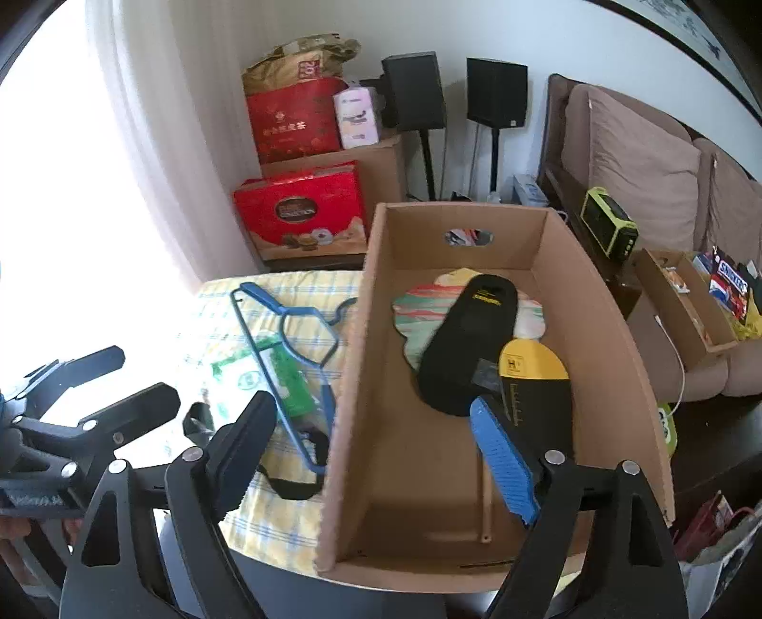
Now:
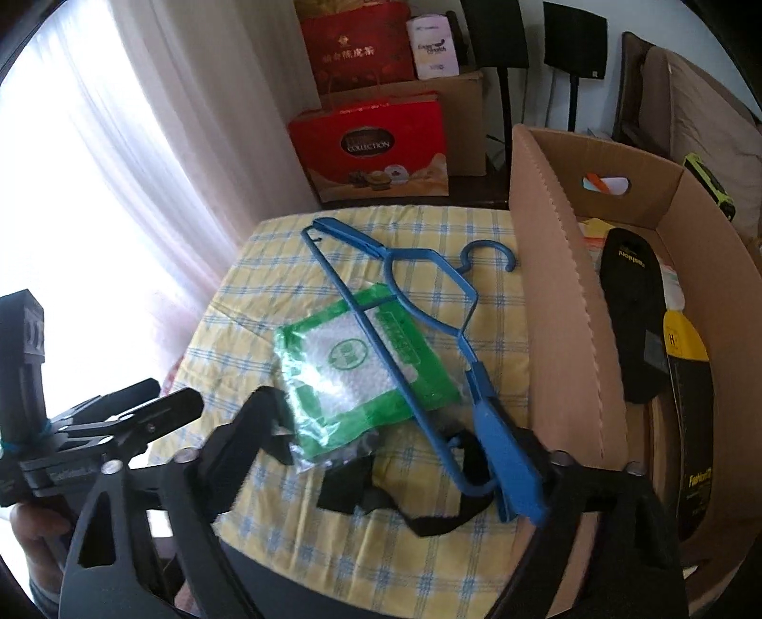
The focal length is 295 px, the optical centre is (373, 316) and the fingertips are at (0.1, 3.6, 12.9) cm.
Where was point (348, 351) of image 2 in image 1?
[249, 378]
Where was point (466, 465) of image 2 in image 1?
[317, 454]
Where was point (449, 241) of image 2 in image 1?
[331, 300]
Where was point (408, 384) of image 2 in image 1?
[281, 399]
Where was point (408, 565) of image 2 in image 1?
[281, 524]
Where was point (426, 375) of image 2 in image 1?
[294, 394]
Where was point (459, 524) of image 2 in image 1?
[313, 493]
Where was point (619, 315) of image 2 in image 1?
[451, 349]
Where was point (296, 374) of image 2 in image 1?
[218, 394]
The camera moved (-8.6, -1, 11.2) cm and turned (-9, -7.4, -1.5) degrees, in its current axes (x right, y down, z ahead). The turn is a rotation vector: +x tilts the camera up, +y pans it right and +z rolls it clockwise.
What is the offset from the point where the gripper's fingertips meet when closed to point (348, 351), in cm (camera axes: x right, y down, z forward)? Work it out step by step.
In image 1: (249, 378)
Lens distortion: too large to triangulate
Estimated depth ≈ 23.4 cm
Right of the camera = (x - centre x) × depth / focal length = (348 - 373) × 23.4 / 295 = -2.0 cm
Down from the camera = (y - centre y) × depth / focal length = (351 - 316) × 23.4 / 295 = 2.8 cm
Offset = (right, down, depth) - fingertips = (-2.0, 2.8, 23.4) - (0.1, 3.6, 12.9) = (-2.1, -0.8, 10.5) cm
If I closed now, would that point be between the fingertips? no
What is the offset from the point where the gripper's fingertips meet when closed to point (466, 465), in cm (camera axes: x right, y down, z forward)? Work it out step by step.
In image 1: (317, 454)
Lens distortion: too large to triangulate
Estimated depth ≈ 17.0 cm
Right of the camera ≈ 6.2 cm
Down from the camera ≈ 9.9 cm
Offset = (right, down, depth) - fingertips = (6.2, 9.9, 17.0) - (0.1, 3.6, 12.9) = (6.1, 6.3, 4.1) cm
If I closed now, would that point be between the fingertips? no
